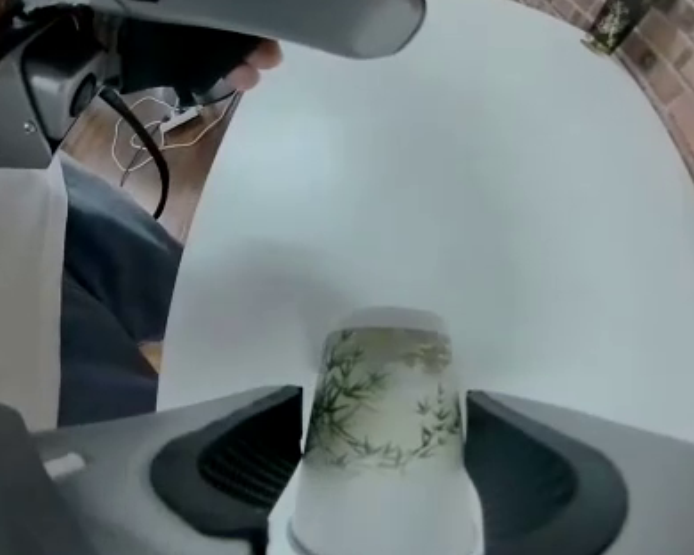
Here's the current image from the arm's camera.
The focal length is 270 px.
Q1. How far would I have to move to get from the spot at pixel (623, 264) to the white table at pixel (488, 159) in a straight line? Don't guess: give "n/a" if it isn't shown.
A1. Somewhere around 15.9 centimeters.

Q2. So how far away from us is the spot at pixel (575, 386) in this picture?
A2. It's about 14.4 centimeters away.

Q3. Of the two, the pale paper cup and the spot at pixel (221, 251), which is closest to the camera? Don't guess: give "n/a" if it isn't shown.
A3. Going with the pale paper cup.

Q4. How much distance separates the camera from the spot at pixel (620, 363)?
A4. Its depth is about 14.5 centimeters.

